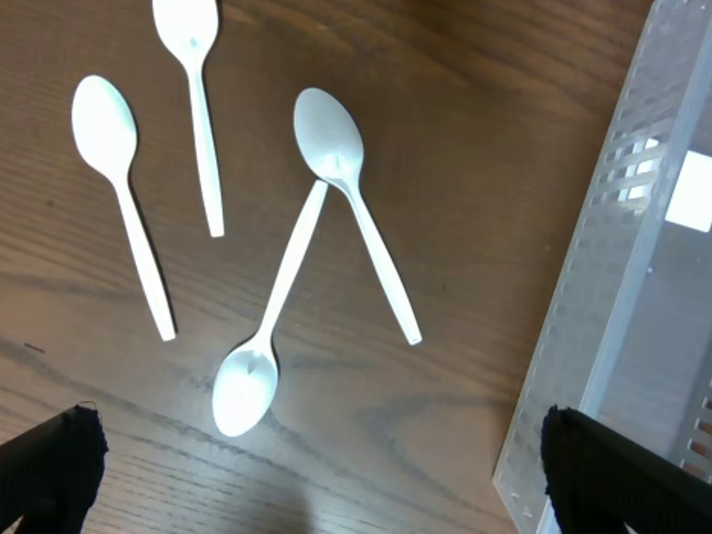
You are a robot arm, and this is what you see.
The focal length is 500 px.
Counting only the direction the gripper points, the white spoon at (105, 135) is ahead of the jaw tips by 9.1 inches.
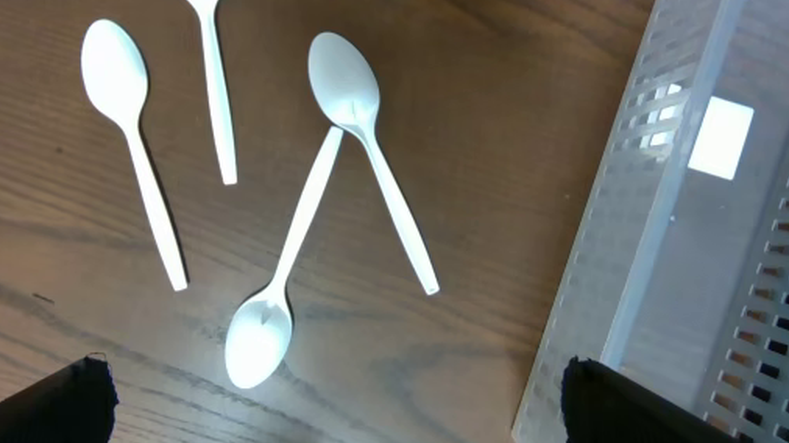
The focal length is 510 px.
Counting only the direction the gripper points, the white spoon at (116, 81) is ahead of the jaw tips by 9.0 inches.
